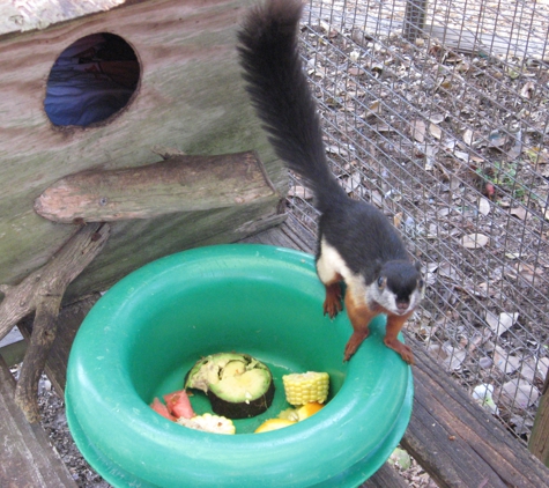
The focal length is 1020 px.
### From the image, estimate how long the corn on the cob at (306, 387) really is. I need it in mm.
Roughly 48 millimeters.

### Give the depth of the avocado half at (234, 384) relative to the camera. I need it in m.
Roughly 1.124 meters.

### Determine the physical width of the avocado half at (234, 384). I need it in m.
Roughly 0.072 meters.

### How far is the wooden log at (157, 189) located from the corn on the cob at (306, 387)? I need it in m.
Roughly 0.266 meters.

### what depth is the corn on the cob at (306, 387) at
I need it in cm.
Roughly 110.5 centimeters.

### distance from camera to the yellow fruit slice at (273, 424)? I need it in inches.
Roughly 41.8 inches.

